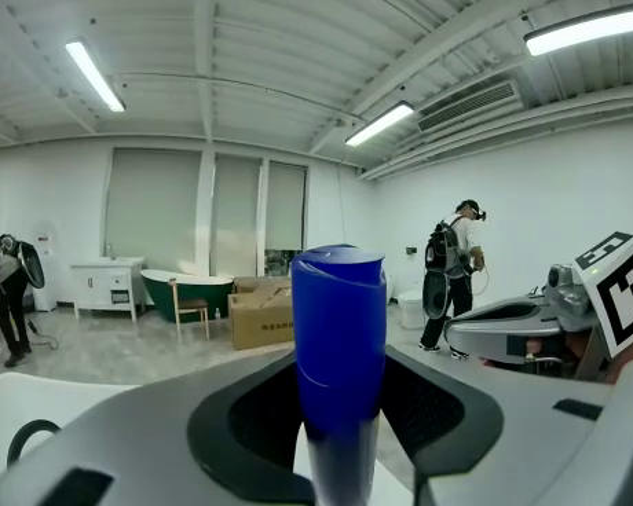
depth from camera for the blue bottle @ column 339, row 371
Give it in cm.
7.0 cm
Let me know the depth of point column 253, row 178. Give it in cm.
362.1 cm
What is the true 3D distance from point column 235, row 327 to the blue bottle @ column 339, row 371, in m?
2.321 m
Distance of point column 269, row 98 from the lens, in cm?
227.6 cm
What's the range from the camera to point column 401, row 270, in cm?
377.3 cm
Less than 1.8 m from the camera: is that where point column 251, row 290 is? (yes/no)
no
